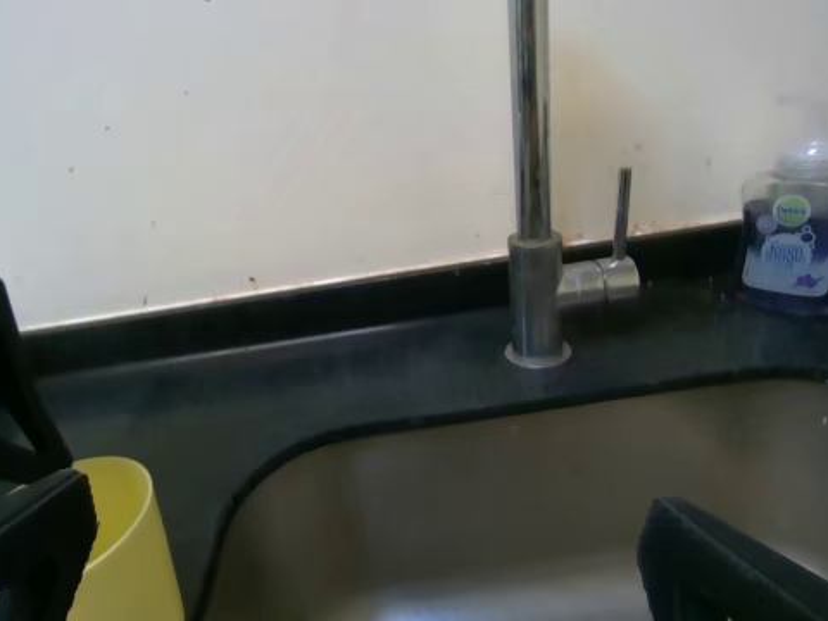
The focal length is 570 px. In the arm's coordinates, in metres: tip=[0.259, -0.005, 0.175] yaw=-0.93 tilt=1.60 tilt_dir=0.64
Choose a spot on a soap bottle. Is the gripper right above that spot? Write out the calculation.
Soap bottle: at (808, 200)
Going straight down, the gripper lands: below the picture
Offset right in the picture ≈ 0.292 m
Offset up in the picture ≈ 0.324 m
Picture right, in the arm's axes = (cos(yaw), sin(yaw)) = (cos(-0.93), sin(-0.93)) = (0.598, -0.802)
Picture up, in the arm's axes = (-sin(yaw), cos(yaw)) = (0.802, 0.598)
Move = offset right · picture right + offset up · picture up = 0.292 · (0.598, -0.802) + 0.324 · (0.802, 0.598) = (0.434, -0.040) m
Target = tip + move = (0.259, -0.005) + (0.434, -0.040) = (0.693, -0.045) m
Length of the move = √(0.434² + (-0.040)²) = 0.436 m
Lined up (within 0.02 m)? 0.436 ≥ 0.02, so no
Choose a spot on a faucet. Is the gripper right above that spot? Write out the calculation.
Faucet: at (551, 285)
Going straight down, the gripper lands: below the picture
Offset right in the picture ≈ 0.103 m
Offset up in the picture ≈ 0.290 m
Picture right, in the arm's axes = (cos(yaw), sin(yaw)) = (cos(-0.93), sin(-0.93)) = (0.598, -0.802)
Picture up, in the arm's axes = (-sin(yaw), cos(yaw)) = (0.802, 0.598)
Move = offset right · picture right + offset up · picture up = 0.103 · (0.598, -0.802) + 0.290 · (0.802, 0.598) = (0.294, 0.091) m
Target = tip + move = (0.259, -0.005) + (0.294, 0.091) = (0.553, 0.086) m
Length of the move = √(0.294² + 0.091²) = 0.308 m
Lined up (within 0.02 m)? 0.308 ≥ 0.02, so no
